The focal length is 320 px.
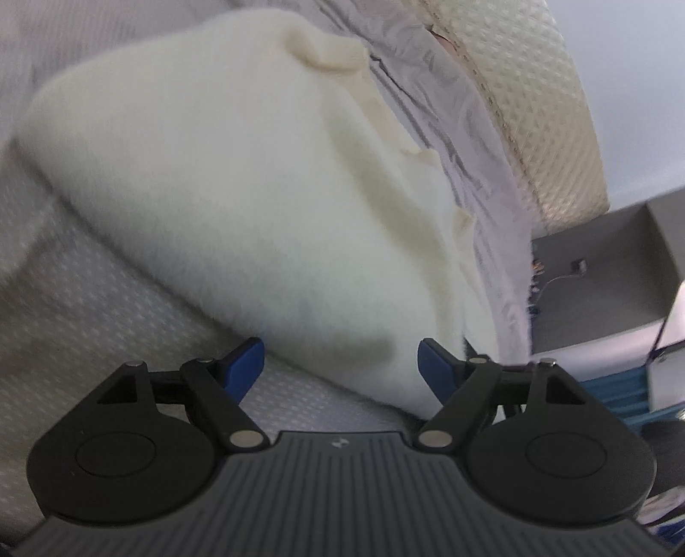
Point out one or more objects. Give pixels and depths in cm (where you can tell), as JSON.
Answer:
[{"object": "cream sweater", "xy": [240, 193]}, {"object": "grey bedsheet", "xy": [107, 309], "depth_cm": 11.0}]

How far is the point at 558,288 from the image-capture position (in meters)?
1.509

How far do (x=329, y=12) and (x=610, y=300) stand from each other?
1757 millimetres

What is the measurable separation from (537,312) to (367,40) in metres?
1.537

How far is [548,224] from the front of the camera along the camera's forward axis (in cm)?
125.9

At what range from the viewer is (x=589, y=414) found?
56 millimetres

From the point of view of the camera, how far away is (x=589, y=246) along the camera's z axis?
1320 mm

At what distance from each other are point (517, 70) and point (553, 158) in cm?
39.2

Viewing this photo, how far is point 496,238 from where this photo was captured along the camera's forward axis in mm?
841

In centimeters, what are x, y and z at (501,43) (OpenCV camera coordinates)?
(50.3, -71.7, 74.4)

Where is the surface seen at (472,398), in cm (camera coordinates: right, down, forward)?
(3.5, 3.5, 7.7)

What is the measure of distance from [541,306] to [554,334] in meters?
0.185

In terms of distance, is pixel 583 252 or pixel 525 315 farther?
pixel 583 252

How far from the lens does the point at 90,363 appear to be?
99 millimetres

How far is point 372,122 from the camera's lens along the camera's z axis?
313mm

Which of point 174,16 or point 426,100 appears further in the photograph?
point 426,100

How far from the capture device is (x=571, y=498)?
3.5 centimetres

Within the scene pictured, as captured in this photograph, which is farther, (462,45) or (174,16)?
(462,45)
